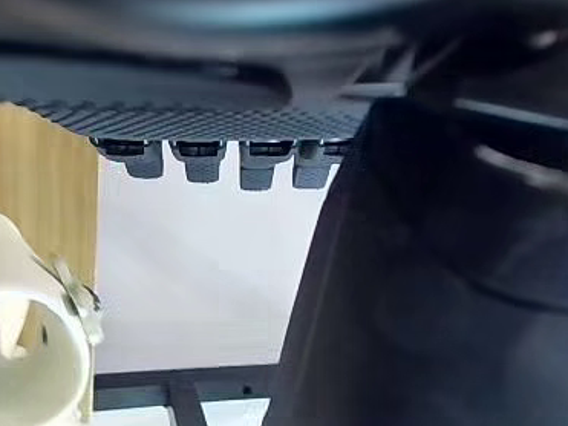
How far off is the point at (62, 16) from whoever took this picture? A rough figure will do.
5 cm
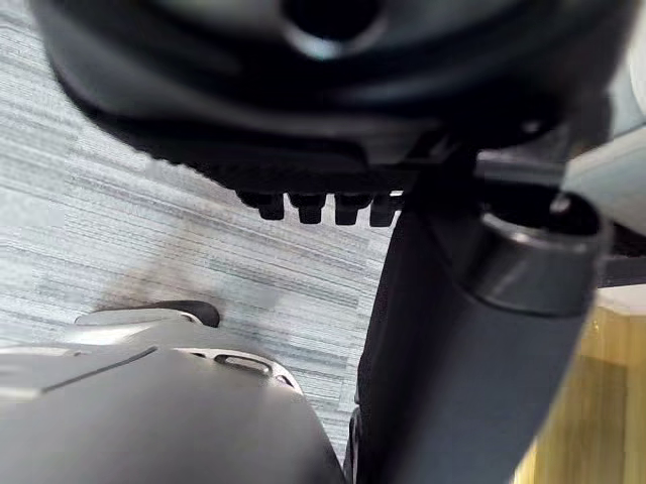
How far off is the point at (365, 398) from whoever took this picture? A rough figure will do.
6 cm
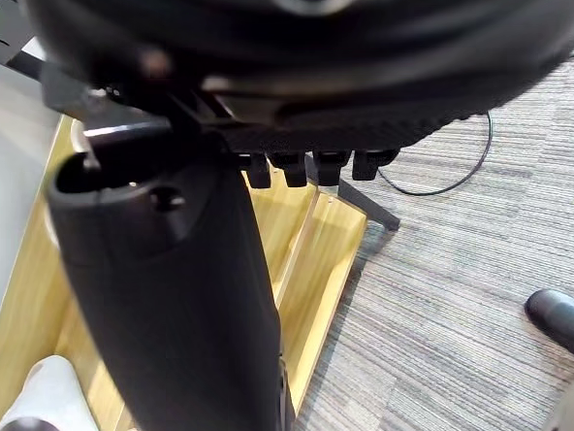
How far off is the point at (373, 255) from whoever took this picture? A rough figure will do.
63 cm
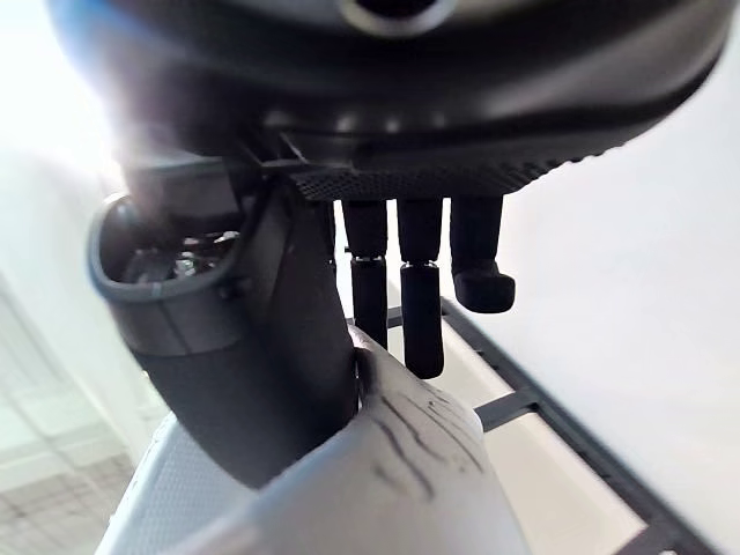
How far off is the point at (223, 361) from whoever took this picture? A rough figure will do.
5 cm
